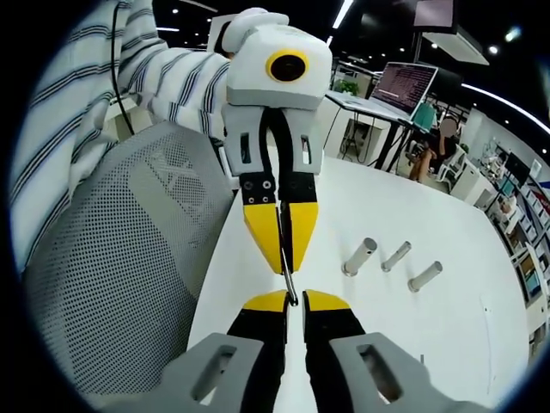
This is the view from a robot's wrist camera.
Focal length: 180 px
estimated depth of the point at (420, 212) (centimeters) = 39.0
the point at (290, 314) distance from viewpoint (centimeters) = 18.8
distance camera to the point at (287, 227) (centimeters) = 12.2
